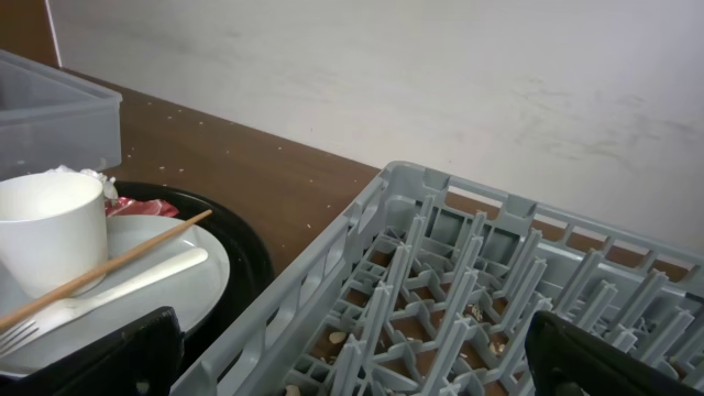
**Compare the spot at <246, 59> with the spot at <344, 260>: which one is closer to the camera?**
spot at <344, 260>

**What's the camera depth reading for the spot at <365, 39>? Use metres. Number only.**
0.591

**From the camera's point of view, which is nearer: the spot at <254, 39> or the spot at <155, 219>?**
spot at <155, 219>

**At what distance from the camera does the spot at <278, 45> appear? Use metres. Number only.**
0.655

